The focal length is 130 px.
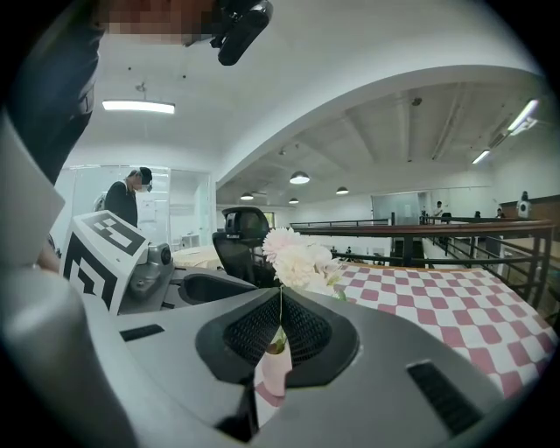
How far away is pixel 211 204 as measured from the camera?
10.004 ft

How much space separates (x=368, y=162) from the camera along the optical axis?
4.94m

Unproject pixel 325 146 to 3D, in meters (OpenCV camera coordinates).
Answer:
(1.485, -2.585, 3.994)

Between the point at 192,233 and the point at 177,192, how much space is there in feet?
4.17

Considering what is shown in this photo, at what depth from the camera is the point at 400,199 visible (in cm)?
507.4

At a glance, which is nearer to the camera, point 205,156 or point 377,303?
point 377,303

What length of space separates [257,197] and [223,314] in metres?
6.36

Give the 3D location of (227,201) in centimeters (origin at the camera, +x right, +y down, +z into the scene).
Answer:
(-243.4, -94.8, 564.9)

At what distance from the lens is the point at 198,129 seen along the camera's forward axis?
104.10 inches

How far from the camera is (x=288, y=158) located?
179.40 inches

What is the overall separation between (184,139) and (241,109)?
1625 millimetres

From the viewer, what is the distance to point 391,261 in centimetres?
76.1

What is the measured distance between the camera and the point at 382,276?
1.811 ft

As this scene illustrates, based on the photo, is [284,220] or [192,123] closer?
[192,123]

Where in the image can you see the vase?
(274,372)

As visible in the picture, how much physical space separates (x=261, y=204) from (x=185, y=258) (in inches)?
211.22

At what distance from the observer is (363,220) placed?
6010 millimetres

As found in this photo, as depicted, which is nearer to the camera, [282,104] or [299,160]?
[282,104]
